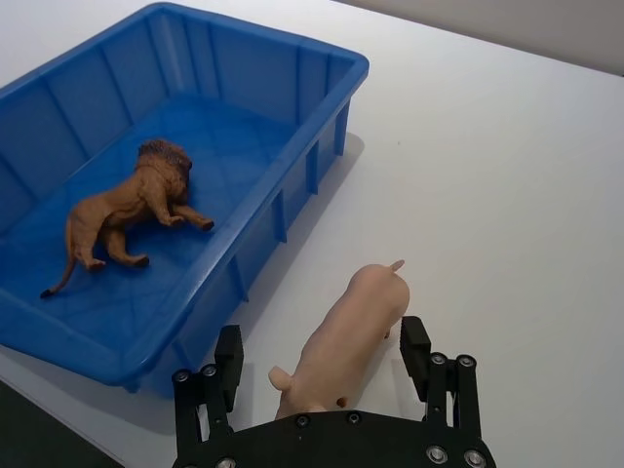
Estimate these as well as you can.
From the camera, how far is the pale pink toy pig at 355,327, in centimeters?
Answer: 16.4 cm
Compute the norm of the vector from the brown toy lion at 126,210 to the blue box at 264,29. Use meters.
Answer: 0.161 m
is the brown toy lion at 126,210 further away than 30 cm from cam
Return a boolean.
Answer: false
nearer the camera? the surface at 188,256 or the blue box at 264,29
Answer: the surface at 188,256
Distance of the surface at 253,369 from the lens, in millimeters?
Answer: 197 mm
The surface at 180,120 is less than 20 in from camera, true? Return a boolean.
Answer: true
